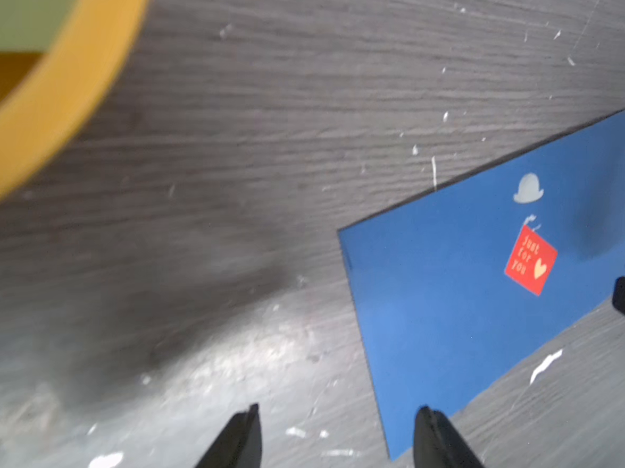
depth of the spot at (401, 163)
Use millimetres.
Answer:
That's 143 millimetres.
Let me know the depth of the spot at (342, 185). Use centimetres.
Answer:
Maybe 13.3 centimetres.
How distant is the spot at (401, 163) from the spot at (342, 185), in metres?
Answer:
They're about 0.029 metres apart.
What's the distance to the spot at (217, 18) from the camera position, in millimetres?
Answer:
106 millimetres.
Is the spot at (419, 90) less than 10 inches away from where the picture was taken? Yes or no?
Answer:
Yes
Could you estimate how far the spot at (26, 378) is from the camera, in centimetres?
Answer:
Approximately 9.9 centimetres.
